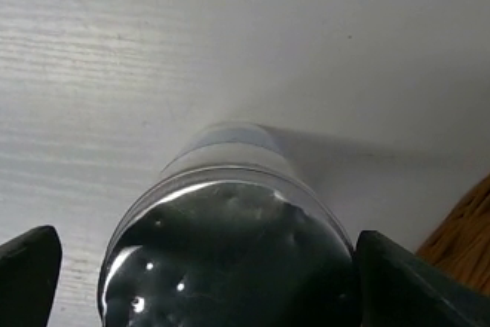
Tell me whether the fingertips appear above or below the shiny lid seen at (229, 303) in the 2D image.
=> above
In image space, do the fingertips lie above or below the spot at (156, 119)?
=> below
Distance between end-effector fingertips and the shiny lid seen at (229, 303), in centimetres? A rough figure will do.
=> 3 centimetres
